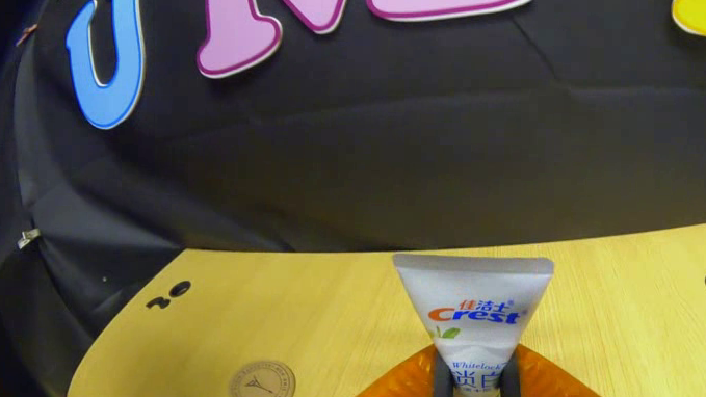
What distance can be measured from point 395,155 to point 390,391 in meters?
0.311

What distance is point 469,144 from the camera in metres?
0.337

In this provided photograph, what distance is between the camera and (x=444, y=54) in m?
0.281

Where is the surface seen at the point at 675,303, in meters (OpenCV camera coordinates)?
(0.327, 0.138, 0.216)

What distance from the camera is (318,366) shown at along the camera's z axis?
342 millimetres

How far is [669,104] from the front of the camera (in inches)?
8.55

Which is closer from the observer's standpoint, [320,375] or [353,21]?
[353,21]

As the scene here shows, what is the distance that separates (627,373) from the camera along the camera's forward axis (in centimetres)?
18.4

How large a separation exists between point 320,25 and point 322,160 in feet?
0.595

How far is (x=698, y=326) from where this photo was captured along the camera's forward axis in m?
0.173

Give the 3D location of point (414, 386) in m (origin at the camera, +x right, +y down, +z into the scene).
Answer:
(0.015, 0.071, 0.096)

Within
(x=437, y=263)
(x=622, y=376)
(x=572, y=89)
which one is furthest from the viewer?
(x=572, y=89)

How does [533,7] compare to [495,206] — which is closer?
[533,7]

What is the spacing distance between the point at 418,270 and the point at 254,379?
364mm

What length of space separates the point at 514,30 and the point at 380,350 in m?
0.396

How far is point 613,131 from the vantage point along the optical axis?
0.870ft

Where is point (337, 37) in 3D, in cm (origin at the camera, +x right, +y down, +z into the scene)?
(-2.8, -17.5, 29.8)

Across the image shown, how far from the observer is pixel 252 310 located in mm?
483

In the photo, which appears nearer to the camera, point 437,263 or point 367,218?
point 437,263

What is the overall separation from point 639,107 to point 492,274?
0.318 meters

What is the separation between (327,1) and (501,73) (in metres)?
0.190

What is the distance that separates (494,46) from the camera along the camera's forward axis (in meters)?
0.260

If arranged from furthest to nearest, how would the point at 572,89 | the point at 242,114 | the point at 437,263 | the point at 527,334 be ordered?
the point at 242,114 → the point at 527,334 → the point at 572,89 → the point at 437,263
